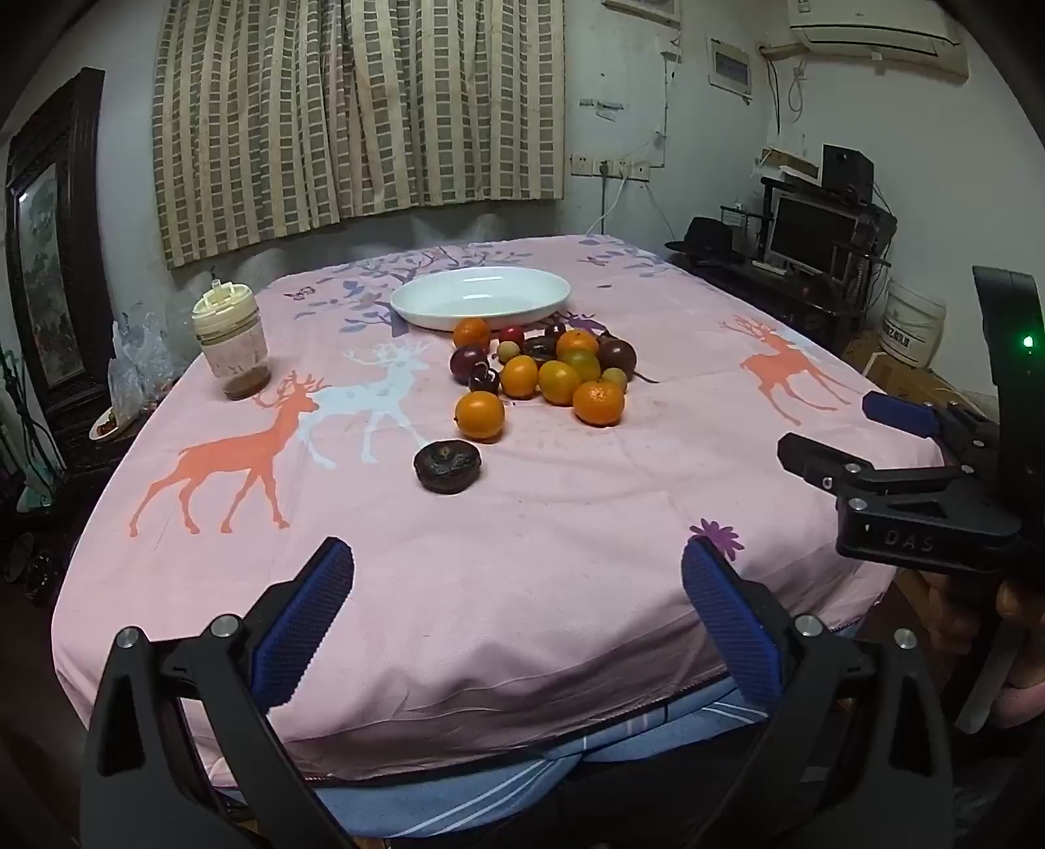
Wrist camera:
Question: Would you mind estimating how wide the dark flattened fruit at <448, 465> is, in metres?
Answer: 0.046m, roughly.

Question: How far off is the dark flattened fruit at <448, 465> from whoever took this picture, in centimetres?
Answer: Roughly 26.9cm from the viewpoint.

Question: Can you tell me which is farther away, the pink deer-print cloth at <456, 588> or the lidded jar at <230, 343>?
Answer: Probably the lidded jar.

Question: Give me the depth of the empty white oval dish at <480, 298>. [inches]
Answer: 23.7in.

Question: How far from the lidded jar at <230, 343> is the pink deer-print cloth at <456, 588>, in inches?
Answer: Somewhere around 14.2in.

